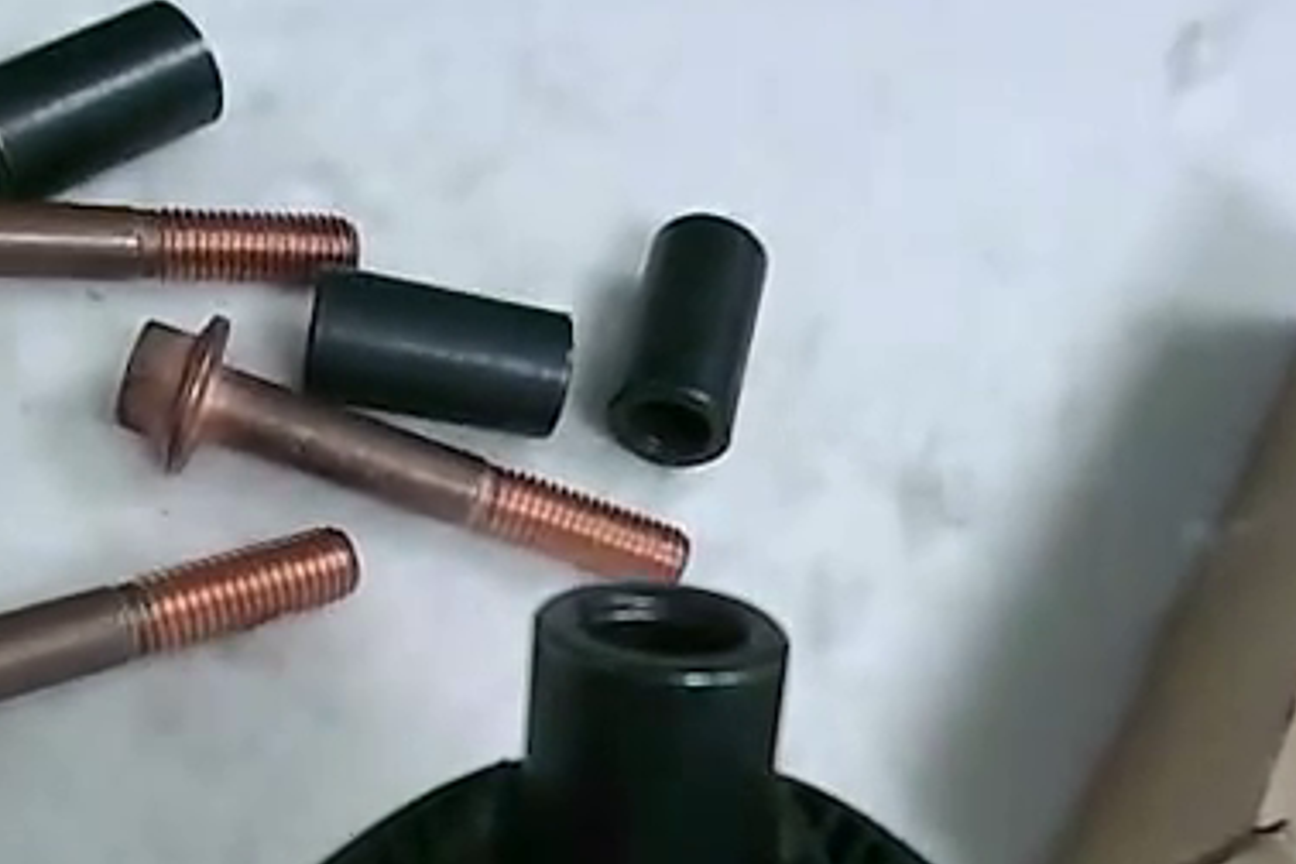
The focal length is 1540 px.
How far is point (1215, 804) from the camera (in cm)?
17.2
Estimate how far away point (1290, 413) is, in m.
0.25
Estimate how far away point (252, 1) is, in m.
0.24
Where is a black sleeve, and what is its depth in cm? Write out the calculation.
Position in the image: (642, 824)
Edge pixels: (498, 841), (796, 849)
Size in pixels = √((796 − 498)² + (849 − 841)²) = 298 px
Actual size ≈ 2.4 cm
Distance = focal length × actual size ÷ size in pixels = 1540 × 2.4 ÷ 298 = 12.4 cm
